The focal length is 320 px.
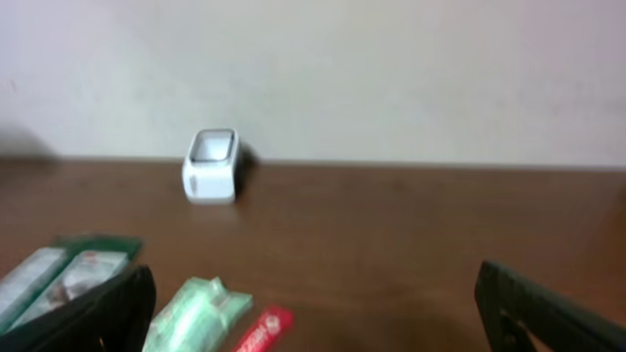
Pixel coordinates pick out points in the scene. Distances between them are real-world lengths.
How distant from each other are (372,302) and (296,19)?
17.49 inches

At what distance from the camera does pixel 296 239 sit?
1.537 ft

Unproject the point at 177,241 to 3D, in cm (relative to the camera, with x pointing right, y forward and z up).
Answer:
(-19.8, 47.2, -9.9)

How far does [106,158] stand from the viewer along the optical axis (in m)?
0.704

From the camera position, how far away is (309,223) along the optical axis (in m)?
0.498

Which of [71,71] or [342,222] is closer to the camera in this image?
[342,222]

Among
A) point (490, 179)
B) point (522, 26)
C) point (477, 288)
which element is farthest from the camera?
point (490, 179)

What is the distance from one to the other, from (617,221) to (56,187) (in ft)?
3.165

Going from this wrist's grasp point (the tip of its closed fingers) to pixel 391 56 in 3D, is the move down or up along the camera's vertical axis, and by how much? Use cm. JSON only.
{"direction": "up", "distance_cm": 23.4}

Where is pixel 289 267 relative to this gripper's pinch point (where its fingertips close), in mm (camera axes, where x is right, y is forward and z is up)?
(-28, 328, -89)

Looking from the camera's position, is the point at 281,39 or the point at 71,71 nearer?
the point at 281,39

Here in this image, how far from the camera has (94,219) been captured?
52.2 centimetres

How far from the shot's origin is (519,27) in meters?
0.490

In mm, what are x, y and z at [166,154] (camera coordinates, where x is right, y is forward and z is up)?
(-311, 687, 45)

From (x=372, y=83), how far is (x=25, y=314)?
1.880ft

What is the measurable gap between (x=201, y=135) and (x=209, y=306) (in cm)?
33.4

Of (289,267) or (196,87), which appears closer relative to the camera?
(289,267)

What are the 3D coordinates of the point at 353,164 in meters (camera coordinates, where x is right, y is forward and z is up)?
(0.088, 0.644, 0.020)

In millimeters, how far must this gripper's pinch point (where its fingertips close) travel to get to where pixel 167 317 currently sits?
312

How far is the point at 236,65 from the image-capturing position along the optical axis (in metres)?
0.573

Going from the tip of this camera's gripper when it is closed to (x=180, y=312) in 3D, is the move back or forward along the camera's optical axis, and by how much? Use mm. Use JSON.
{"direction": "forward", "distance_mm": 248}

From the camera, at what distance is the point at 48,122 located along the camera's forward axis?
68.3cm

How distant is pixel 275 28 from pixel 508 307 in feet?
1.794

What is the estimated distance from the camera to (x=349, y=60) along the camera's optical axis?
54.4 centimetres

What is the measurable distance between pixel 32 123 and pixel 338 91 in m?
0.672

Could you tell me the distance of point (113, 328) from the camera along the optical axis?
0.248 ft

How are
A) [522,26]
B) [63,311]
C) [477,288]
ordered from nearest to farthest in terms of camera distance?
[63,311] < [477,288] < [522,26]
